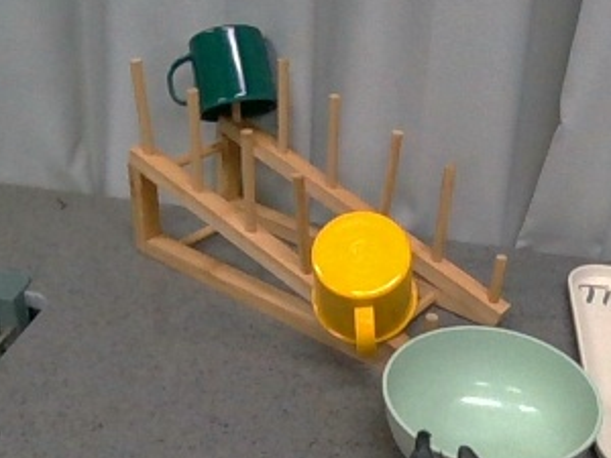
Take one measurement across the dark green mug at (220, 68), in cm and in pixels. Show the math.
Physical size ≈ 7.2 cm
Opposite edges: (218, 27), (223, 115)
Apparent size = sqrt((223 - 218)^2 + (115 - 27)^2) = 88 px
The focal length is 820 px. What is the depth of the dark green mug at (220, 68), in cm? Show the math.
Depth = focal length * physical size / apparent size = 820 * 7.2 / 88 = 67.1 cm
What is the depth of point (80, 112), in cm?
79.4
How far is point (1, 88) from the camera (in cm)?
77.6
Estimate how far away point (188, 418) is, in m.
0.55
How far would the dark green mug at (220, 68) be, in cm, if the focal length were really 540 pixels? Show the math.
Depth = focal length * physical size / apparent size = 540 * 7.2 / 88 = 44.2 cm
